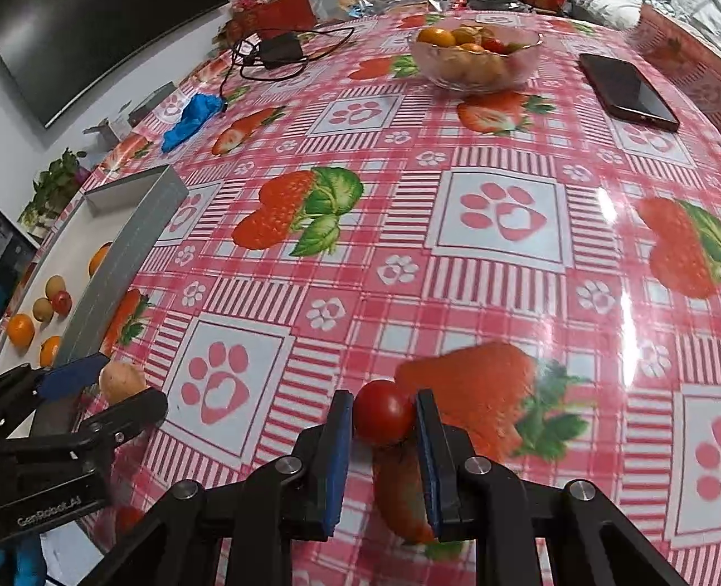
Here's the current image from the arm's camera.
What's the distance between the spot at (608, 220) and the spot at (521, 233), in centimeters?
The straight-line distance between the spot at (608, 220) and the spot at (521, 233) is 5.5 cm.
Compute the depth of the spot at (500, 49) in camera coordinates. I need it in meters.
The range from the camera to the spot at (500, 49) is 0.240 m.
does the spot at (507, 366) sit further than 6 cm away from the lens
yes
